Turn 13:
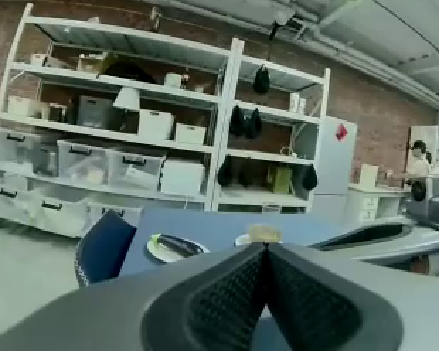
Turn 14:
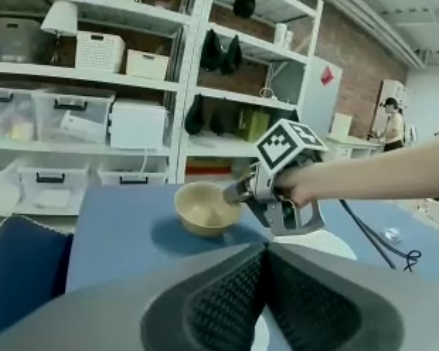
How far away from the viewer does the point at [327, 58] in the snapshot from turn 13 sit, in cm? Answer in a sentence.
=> It's about 242 centimeters away.
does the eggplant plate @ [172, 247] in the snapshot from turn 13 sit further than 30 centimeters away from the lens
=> Yes.
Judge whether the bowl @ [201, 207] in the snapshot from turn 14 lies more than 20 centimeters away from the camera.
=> Yes.
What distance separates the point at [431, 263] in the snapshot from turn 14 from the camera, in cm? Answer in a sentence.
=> The point at [431, 263] in the snapshot from turn 14 sits about 31 centimeters away.
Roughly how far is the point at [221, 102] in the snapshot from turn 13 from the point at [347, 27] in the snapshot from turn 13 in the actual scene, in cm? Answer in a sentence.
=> The distance is about 213 centimeters.
